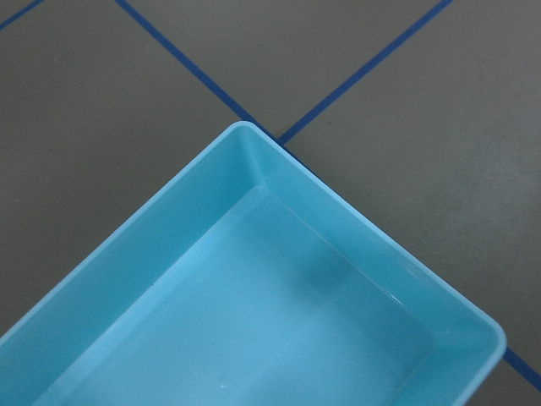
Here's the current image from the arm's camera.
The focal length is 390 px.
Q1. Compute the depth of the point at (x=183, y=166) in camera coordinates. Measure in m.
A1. 0.418 metres

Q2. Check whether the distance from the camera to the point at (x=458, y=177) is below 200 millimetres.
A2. No

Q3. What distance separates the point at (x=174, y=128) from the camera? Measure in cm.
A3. 43.5 centimetres

